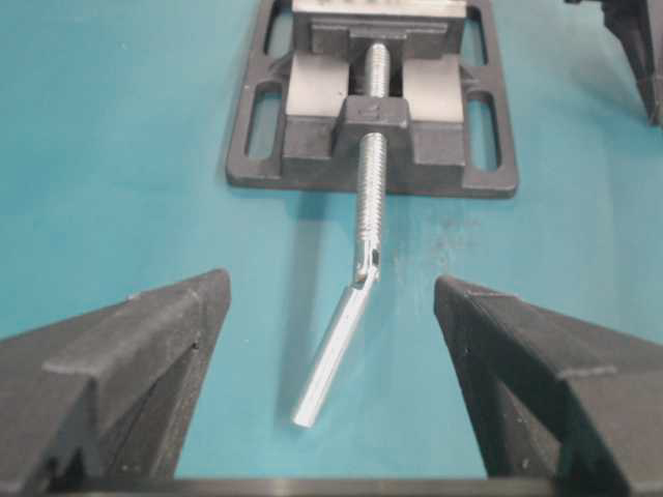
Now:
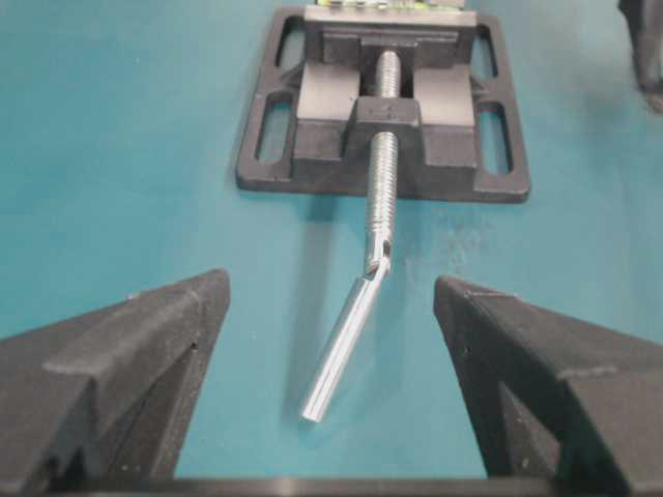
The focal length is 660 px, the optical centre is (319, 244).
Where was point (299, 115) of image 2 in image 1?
[288, 111]
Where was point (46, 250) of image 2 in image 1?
[39, 252]
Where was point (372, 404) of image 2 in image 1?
[362, 406]
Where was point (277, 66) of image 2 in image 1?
[265, 53]
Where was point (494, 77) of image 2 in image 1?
[484, 64]
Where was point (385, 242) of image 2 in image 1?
[374, 251]
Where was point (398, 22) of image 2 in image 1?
[387, 13]
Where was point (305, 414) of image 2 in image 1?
[296, 421]
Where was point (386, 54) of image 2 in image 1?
[376, 47]
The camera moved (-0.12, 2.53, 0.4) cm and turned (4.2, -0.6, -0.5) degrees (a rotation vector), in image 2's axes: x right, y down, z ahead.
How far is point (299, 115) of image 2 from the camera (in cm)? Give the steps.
Same point in image 1: (288, 111)
Lens distortion: small
Without the rotation = (288, 111) rotated by (-4.2, 0.6, 0.5) degrees = (296, 161)
Parallax in y = 161 - 115 = 46 px
Pixels from centre = 161 - 244 = -83 px
Depth = (focal length × move down - pixels from centre × move ahead) / parallax = (660 × 2.53 - (-83) × 0.4) / 46 = (1669.8 - (-33.2)) / 46 = 1703 / 46 = 37.0 cm
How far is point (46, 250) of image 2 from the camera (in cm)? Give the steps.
Same point in image 1: (39, 252)
Lens distortion: small
Without the rotation = (39, 252) rotated by (-4.2, 0.6, 0.5) degrees = (46, 298)
Parallax in y = 298 - 250 = 48 px
Pixels from centre = 298 - 244 = 54 px
Depth = (focal length × move down - pixels from centre × move ahead) / parallax = (660 × 2.53 - 54 × 0.4) / 48 = (1669.8 - 21.6) / 48 = 1648.2 / 48 = 34.3 cm
